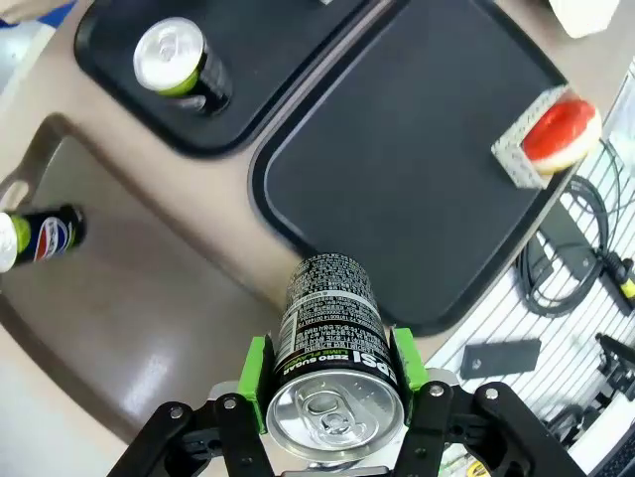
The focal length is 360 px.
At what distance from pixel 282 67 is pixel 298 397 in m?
0.30

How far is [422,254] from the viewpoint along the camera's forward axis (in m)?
0.36

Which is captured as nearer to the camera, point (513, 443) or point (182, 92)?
point (513, 443)

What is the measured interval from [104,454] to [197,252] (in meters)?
0.36

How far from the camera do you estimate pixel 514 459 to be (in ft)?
0.24

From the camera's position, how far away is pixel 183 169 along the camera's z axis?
32.8 centimetres

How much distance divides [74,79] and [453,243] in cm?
45.9

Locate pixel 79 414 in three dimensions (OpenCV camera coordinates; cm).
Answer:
(-34.3, 22.1, 38.5)

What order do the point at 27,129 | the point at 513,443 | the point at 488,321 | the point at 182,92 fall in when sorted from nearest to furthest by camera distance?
the point at 513,443 → the point at 182,92 → the point at 27,129 → the point at 488,321

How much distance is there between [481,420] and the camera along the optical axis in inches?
3.52

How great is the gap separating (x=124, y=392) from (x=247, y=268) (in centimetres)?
23.2

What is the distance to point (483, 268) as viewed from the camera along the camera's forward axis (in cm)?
36.3

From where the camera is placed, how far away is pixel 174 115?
315 millimetres

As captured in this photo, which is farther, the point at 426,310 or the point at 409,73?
the point at 426,310

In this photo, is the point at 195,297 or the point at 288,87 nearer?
the point at 288,87

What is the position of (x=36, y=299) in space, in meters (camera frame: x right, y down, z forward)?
(-0.362, 0.053, 0.345)

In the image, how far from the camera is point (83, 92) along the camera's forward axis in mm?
303

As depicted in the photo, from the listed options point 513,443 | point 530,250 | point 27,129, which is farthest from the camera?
point 530,250

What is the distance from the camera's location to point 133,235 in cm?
33.6

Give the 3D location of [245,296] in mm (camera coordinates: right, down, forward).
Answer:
(-80, 40, 356)

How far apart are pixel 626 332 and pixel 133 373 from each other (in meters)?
0.92

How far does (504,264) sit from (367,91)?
23.0 centimetres

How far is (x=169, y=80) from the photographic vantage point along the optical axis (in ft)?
0.67
